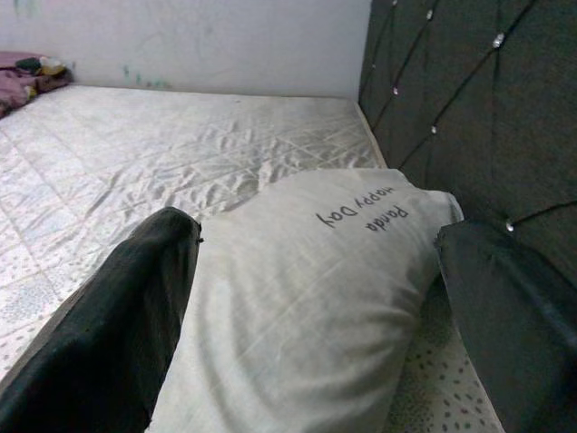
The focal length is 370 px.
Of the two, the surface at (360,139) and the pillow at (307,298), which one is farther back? surface at (360,139)
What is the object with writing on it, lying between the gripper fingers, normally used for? Resting your head
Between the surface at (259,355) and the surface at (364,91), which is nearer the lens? surface at (259,355)
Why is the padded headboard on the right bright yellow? The headboard isn't bright yellow; it is dark grey.
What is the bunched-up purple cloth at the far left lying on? The bed
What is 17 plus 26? 43
